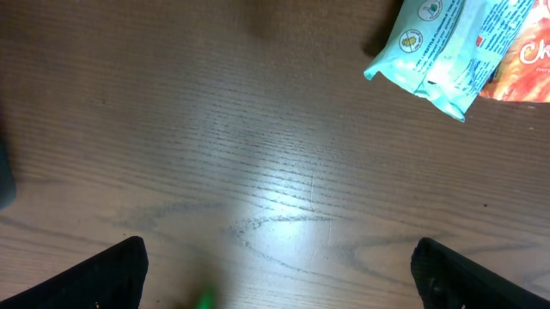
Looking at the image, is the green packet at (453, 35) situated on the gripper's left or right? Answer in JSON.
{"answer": "right"}
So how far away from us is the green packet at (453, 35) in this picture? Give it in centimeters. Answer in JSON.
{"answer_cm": 16.2}
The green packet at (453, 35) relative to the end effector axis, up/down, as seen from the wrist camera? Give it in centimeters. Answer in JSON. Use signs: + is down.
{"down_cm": -6.4}
